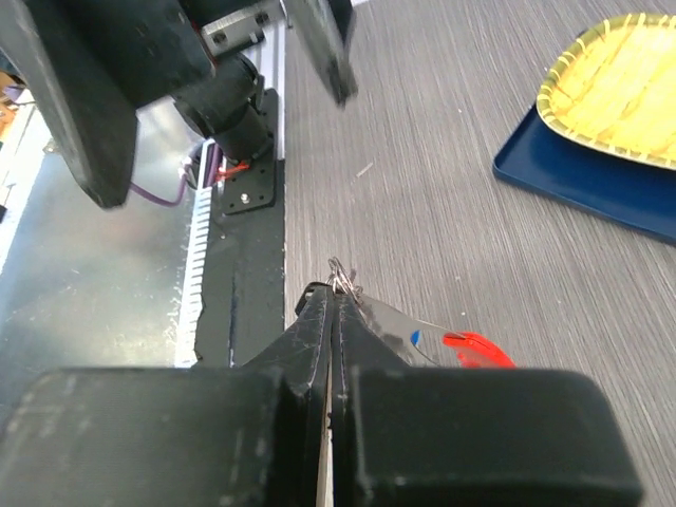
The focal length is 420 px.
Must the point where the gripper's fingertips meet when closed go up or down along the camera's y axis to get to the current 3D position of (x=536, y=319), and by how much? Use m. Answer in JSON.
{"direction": "down", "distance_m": 0.037}

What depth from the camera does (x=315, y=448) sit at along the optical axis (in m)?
0.060

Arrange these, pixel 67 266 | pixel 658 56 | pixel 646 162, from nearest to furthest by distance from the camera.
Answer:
pixel 646 162 → pixel 658 56 → pixel 67 266

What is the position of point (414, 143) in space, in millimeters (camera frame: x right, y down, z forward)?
(84, -123, 462)

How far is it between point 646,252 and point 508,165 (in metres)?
0.142

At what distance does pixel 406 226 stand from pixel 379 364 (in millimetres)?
344

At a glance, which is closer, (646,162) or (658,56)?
(646,162)

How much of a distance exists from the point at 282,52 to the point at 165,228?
317 millimetres

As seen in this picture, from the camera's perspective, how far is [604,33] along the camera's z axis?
40.6 cm

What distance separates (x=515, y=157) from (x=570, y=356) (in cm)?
19.8

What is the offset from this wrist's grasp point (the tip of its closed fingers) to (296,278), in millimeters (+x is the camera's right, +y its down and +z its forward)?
(-43, 8, 285)

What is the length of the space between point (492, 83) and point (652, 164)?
0.647 ft

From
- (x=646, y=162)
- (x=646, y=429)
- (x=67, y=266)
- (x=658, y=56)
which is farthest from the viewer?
(x=67, y=266)

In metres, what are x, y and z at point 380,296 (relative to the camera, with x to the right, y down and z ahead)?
(0.039, 0.041, 0.394)

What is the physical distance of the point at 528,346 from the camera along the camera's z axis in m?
0.332

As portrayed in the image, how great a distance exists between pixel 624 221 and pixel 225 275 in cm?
38.8

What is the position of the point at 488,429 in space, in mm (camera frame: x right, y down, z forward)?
(11, 14, 32)

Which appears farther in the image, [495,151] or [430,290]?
[495,151]

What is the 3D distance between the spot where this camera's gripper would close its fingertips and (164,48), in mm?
122

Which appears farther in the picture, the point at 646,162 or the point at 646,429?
the point at 646,162

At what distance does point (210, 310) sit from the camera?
1.472 ft

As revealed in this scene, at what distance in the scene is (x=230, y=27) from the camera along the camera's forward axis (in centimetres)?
17.4

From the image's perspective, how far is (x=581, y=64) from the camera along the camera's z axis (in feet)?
1.335

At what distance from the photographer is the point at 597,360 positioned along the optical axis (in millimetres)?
312

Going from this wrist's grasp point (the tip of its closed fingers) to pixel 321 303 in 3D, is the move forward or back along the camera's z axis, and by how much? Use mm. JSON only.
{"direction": "back", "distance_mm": 20}

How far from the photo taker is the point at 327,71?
0.113 m

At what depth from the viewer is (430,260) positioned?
0.394 meters
